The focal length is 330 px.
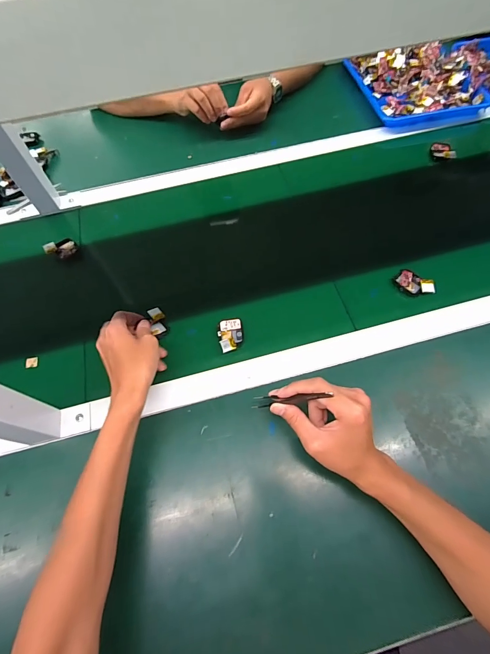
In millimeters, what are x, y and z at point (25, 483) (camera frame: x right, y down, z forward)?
(-273, 196, 406)

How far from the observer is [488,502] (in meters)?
0.38

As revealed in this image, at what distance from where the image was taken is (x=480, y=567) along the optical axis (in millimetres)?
311

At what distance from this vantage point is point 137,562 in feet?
1.21

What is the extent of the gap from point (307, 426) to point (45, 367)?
403 millimetres

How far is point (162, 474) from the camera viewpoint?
410 millimetres

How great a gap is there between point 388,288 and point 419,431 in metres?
0.22

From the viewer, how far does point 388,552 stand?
14.18 inches

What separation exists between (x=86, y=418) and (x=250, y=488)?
0.788 ft

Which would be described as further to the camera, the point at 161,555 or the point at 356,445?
the point at 161,555

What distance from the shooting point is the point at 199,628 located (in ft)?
1.11

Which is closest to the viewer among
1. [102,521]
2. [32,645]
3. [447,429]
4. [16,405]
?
[32,645]

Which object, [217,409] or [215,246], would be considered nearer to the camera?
[217,409]

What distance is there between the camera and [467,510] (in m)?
0.38

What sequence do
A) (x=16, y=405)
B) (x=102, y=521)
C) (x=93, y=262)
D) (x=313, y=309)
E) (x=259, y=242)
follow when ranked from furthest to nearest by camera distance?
(x=259, y=242) → (x=93, y=262) → (x=313, y=309) → (x=16, y=405) → (x=102, y=521)

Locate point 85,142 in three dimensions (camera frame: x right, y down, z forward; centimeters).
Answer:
(-36.1, -41.6, 73.5)

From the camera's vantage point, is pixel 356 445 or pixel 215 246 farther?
pixel 215 246

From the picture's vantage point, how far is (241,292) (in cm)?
95.3

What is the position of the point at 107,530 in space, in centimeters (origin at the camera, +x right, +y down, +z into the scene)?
(-13.6, 20.0, 32.0)

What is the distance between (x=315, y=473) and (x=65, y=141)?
2.769 ft

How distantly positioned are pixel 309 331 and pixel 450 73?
2.385 ft

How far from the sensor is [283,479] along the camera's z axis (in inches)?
15.71

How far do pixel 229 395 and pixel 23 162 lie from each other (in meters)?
0.52
